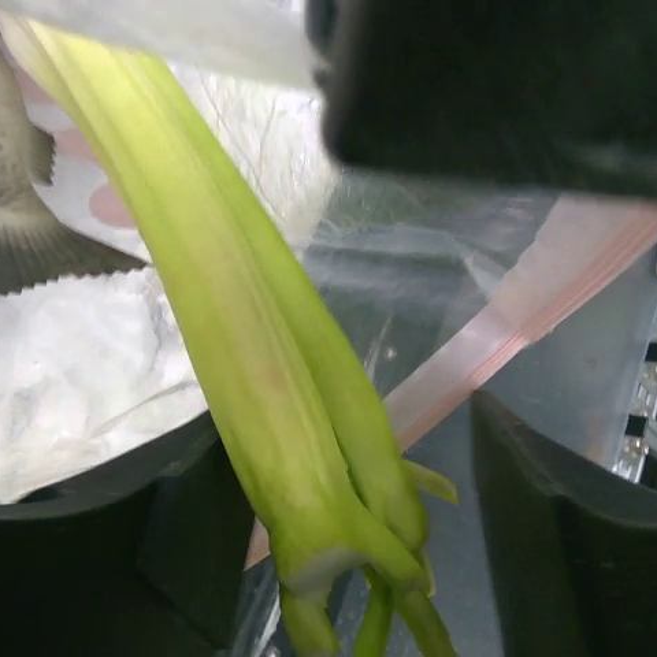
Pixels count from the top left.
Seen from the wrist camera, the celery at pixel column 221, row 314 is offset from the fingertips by 23 mm to the left.
